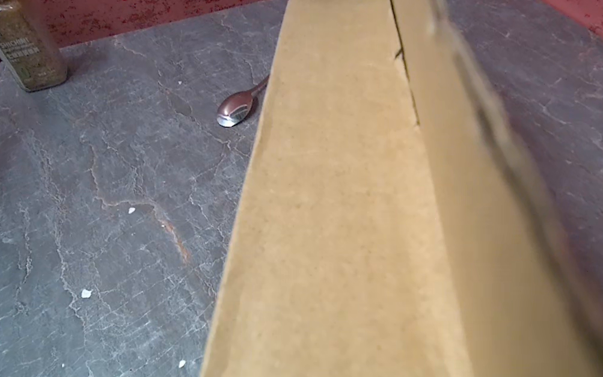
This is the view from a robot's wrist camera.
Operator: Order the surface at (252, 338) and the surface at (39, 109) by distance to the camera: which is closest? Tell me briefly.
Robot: Closer: the surface at (252, 338)
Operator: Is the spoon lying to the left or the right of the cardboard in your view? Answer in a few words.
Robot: To the left.
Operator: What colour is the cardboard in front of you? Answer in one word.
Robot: Brown
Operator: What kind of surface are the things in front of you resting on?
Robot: They are on a grey, stone-patterned surface with cracks or veins running through it.
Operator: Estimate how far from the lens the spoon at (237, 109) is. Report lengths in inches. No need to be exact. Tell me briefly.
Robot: Somewhere near 18 inches.
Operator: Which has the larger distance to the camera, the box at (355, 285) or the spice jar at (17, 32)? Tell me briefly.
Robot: It's the spice jar.
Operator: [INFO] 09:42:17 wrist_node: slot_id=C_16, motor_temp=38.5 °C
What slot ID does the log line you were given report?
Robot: The log line reports the slot ID as C_16.
